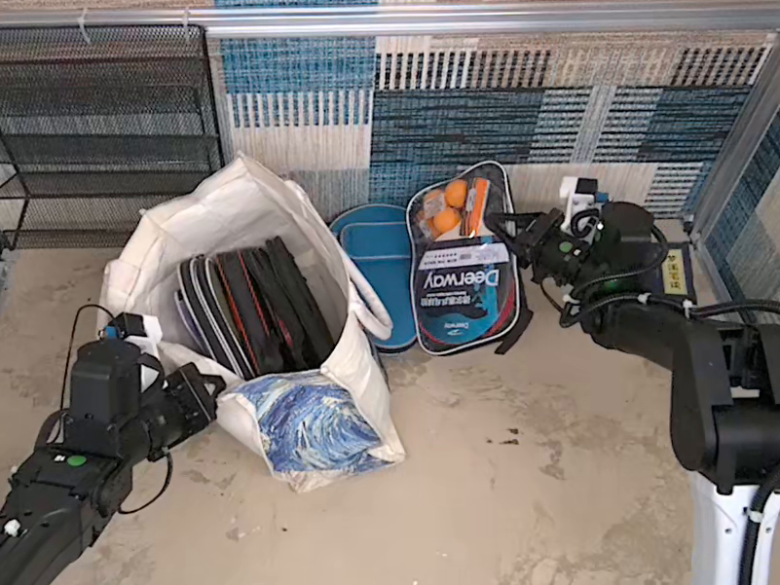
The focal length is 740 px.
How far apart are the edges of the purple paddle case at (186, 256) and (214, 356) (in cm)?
14.3
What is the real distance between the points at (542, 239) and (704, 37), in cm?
37.8
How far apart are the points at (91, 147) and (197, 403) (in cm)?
56.7
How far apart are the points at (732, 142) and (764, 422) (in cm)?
66.2
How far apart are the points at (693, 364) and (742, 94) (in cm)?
65.2
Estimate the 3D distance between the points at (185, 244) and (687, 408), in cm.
61.7
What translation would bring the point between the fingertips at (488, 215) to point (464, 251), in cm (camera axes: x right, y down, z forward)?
-3.3, 5.0, 0.3
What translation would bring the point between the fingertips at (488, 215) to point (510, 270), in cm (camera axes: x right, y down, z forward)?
1.8, 7.8, -5.0
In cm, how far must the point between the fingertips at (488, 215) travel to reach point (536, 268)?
10.5
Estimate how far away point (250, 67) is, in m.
1.036
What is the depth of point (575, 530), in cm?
91.8
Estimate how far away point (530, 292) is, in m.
0.969
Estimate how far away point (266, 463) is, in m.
0.858
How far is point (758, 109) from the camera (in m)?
1.066
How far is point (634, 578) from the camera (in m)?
0.872
